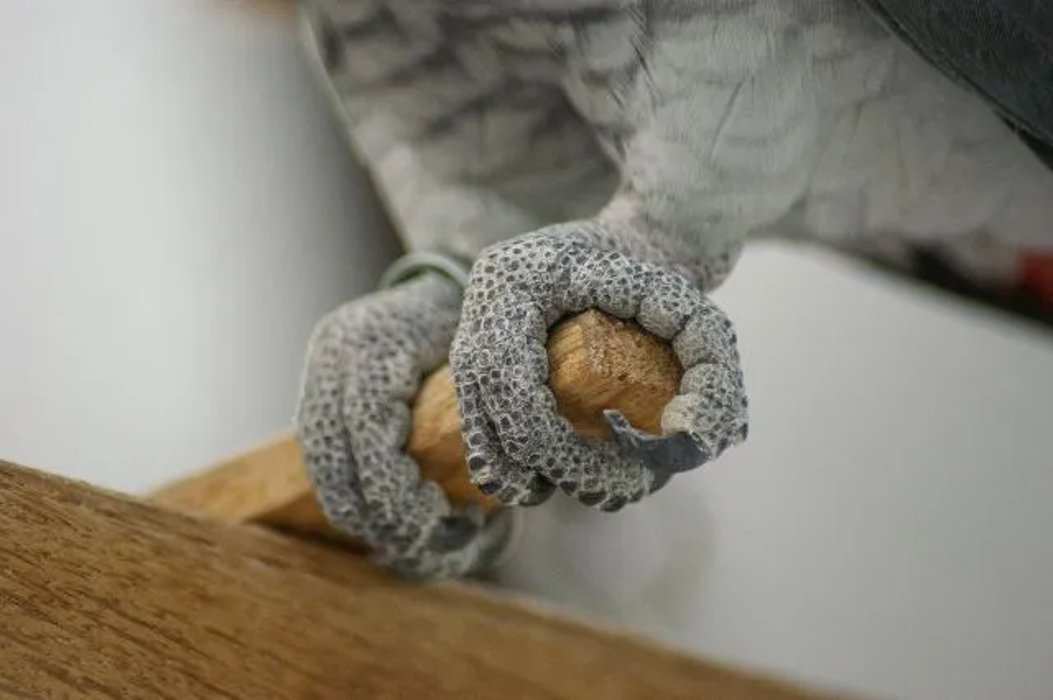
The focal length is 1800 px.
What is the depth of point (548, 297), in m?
0.264
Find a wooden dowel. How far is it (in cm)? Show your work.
Position in the image: (433, 435)
Edge pixels: (157, 499), (675, 356)
Size in pixels = sqrt((675 - 157)**2 + (499 - 356)**2) = 537 px
True size ~ 8.5 cm
Distance from the camera = focal length * true size / size in pixels = 1800 * 8.5 / 537 = 28.5 cm
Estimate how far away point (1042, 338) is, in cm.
33.2
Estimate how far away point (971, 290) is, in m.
0.348
